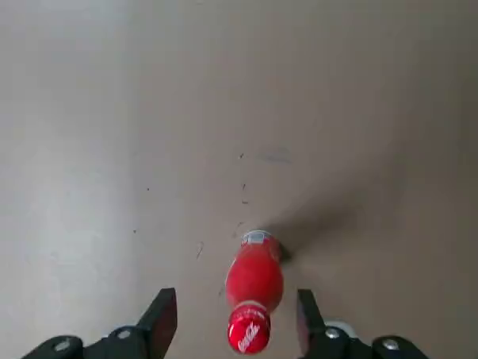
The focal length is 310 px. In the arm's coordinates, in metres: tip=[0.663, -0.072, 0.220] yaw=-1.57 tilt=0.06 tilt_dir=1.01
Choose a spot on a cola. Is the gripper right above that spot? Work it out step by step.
Cola: pixel (254, 291)
Where the gripper would land: (257, 222)
Gap right in the image ≈ 0.004 m
Gap up in the image ≈ -0.024 m
Image right, in the arm's axes = (cos(yaw), sin(yaw)) = (cos(-1.57), sin(-1.57)) = (0.001, -1.000)
Image up, in the arm's axes = (-sin(yaw), cos(yaw)) = (1.000, 0.001)
Move = gap right × image right + gap up × image up = 0.004 × (0.001, -1.000) + (-0.024) × (1.000, 0.001) = (-0.024, -0.004) m
Target = tip + move = (0.663, -0.072) + (-0.024, -0.004) = (0.639, -0.076) m
Distance to move = √((-0.024)² + (-0.004)²) = 0.024 m
Lined up (within 0.02 m)? 0.024 ≥ 0.02, so no
